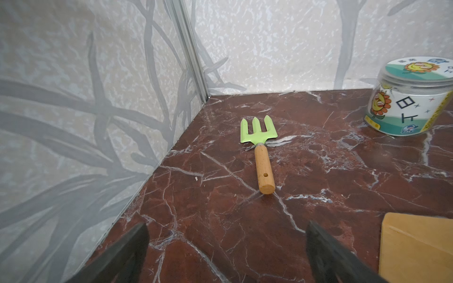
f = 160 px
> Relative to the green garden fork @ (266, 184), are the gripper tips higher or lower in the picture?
Lower.
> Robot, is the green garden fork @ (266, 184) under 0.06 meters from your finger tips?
No.
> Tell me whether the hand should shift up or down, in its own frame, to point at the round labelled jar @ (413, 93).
Up.
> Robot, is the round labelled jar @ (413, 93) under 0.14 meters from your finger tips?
No.
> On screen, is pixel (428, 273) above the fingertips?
No.
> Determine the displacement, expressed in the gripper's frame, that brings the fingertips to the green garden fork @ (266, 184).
Right 0.055 meters, down 0.057 meters, forward 0.103 meters.
